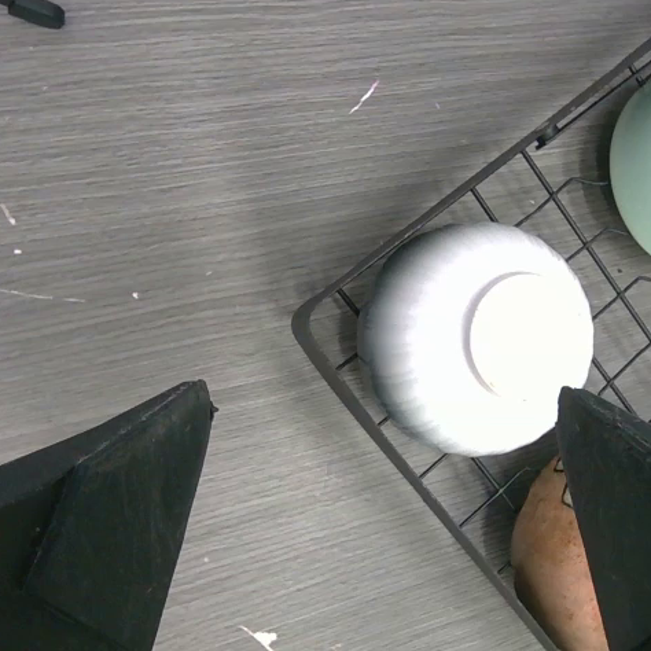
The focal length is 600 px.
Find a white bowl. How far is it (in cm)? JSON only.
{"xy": [474, 322], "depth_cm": 24.2}
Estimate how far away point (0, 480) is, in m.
0.084
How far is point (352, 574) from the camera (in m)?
0.321
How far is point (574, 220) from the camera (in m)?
0.358
